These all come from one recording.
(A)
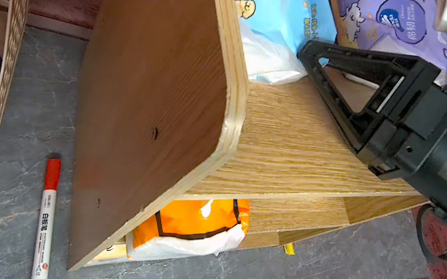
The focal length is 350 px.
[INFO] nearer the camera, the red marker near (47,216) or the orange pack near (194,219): the orange pack
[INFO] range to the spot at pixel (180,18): 190mm
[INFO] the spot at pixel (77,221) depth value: 425mm
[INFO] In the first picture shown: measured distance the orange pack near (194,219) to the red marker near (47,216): 245mm
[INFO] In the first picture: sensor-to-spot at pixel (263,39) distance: 241mm
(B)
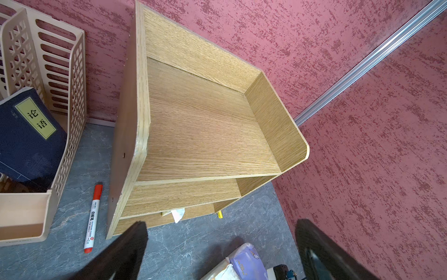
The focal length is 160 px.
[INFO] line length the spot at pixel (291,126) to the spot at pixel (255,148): 93mm
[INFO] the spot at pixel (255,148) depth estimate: 358mm
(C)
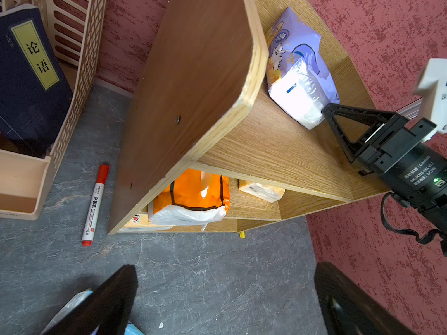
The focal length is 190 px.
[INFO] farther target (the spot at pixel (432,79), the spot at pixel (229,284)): the spot at pixel (229,284)
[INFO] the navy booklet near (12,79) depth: 268mm
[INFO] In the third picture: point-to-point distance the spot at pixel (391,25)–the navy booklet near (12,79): 700mm
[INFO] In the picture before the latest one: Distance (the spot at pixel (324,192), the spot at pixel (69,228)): 880mm
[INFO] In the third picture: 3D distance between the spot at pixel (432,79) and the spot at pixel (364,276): 681mm
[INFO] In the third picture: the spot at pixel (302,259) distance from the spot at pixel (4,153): 795mm
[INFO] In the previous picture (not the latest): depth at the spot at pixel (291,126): 353mm
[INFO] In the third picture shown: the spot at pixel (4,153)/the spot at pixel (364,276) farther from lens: the spot at pixel (364,276)
